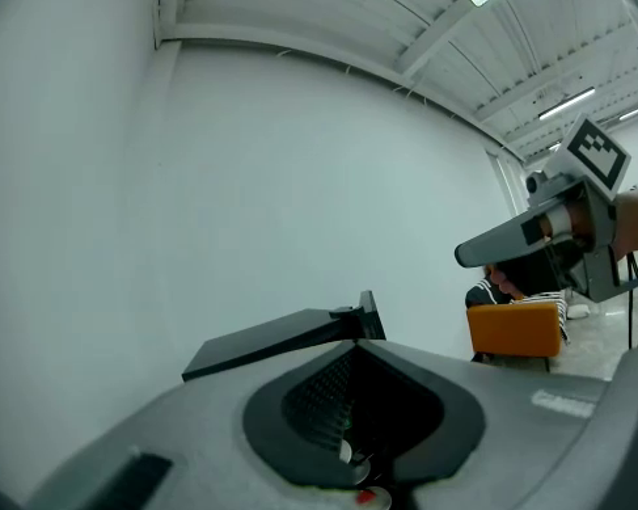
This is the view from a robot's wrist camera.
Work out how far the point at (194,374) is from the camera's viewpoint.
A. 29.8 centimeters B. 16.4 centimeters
A. 29.8 centimeters
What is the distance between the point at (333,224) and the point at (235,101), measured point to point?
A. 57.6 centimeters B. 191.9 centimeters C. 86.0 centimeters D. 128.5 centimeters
C. 86.0 centimeters
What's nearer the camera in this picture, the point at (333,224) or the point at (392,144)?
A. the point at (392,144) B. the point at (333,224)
B. the point at (333,224)
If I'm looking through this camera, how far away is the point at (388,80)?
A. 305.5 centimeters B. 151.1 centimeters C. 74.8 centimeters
B. 151.1 centimeters
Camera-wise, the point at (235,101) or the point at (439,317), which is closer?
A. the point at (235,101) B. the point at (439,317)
A. the point at (235,101)
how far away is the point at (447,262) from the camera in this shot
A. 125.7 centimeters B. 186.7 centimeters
A. 125.7 centimeters
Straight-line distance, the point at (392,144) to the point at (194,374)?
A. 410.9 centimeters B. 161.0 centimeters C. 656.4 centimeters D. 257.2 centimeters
B. 161.0 centimeters
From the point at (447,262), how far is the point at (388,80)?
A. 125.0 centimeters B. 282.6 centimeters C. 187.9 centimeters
C. 187.9 centimeters
